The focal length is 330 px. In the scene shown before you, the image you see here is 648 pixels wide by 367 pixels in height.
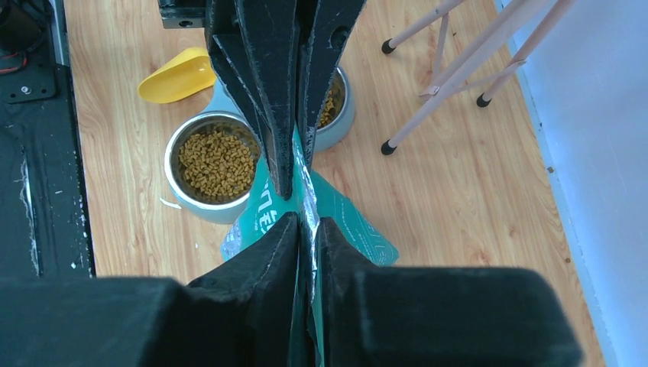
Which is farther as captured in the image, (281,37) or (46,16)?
(46,16)

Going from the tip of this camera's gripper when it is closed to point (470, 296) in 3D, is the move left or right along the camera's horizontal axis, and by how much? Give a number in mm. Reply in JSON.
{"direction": "right", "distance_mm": 21}

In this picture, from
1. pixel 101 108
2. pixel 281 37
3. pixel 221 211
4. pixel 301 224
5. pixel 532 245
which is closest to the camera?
pixel 281 37

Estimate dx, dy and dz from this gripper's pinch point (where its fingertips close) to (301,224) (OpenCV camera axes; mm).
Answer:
(-3, 1, -5)

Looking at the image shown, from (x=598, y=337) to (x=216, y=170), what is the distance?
2.090 feet

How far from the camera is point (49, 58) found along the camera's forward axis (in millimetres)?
478

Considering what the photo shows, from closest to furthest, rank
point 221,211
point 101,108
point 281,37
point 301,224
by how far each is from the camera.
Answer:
point 281,37 → point 301,224 → point 221,211 → point 101,108

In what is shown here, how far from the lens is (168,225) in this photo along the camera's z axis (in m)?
0.47

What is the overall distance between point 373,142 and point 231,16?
0.40 meters

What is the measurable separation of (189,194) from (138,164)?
0.11m

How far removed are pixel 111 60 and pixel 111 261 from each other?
0.979ft

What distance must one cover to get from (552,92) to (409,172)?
0.28 meters

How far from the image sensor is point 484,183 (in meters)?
0.53

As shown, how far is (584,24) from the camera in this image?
462 mm

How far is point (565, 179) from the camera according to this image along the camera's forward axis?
21.27 inches

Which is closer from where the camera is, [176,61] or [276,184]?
[276,184]

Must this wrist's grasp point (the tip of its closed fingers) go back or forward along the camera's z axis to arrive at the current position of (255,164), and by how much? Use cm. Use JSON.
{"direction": "forward", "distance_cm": 32.3}

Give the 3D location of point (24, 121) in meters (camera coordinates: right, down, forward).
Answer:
(-0.424, -0.086, 0.465)

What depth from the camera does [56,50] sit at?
1.593 feet

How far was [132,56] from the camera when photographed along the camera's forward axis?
49.8 centimetres

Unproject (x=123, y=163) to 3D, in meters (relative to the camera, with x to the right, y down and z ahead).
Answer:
(-0.287, -0.027, 0.473)

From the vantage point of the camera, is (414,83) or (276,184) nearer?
(276,184)

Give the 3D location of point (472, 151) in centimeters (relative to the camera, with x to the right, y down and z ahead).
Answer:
(24.7, -5.0, 53.2)

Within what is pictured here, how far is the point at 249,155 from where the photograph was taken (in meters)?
0.47

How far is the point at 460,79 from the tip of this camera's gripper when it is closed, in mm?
281

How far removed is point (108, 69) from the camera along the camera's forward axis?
492 millimetres

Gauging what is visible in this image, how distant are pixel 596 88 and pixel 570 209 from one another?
0.19 metres
